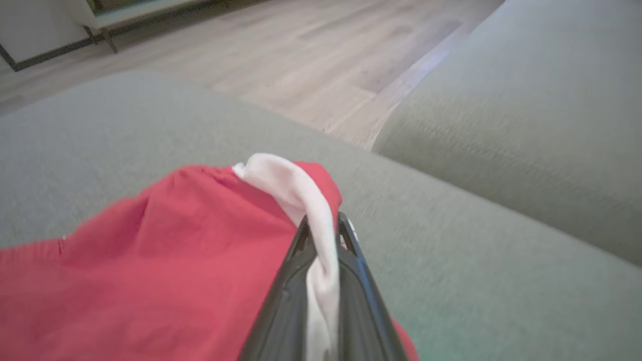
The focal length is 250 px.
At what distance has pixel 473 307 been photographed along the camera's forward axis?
0.131 m

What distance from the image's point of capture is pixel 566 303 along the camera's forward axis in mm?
134

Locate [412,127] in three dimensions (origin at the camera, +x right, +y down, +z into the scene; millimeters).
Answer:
(125, -101, 336)

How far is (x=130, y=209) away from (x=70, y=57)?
6.792 feet

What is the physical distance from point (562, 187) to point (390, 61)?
3.833 feet

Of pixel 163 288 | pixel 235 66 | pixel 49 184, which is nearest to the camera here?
pixel 163 288

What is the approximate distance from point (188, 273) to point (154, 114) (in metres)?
0.225

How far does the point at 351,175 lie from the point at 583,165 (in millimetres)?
261

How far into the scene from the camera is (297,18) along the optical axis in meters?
1.672

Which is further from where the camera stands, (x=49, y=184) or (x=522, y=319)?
(x=49, y=184)

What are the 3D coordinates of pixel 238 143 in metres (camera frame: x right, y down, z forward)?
(-0.078, -0.055, 0.233)

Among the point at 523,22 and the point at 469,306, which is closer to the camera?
the point at 469,306

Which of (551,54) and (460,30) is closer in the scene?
(551,54)

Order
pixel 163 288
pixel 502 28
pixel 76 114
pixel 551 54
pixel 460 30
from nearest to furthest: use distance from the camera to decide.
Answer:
pixel 163 288, pixel 76 114, pixel 551 54, pixel 502 28, pixel 460 30

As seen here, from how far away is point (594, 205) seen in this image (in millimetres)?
245

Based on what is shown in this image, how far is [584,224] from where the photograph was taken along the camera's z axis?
9.90 inches

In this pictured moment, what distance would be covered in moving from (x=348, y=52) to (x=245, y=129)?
4.190 ft

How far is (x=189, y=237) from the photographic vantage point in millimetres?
136

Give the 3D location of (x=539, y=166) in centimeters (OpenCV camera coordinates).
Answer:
(24.3, -3.8, 26.7)

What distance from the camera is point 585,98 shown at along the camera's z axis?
29.8 cm

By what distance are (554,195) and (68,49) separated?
2372 millimetres

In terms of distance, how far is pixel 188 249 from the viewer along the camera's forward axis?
136 mm

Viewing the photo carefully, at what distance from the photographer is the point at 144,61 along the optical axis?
1.296 meters
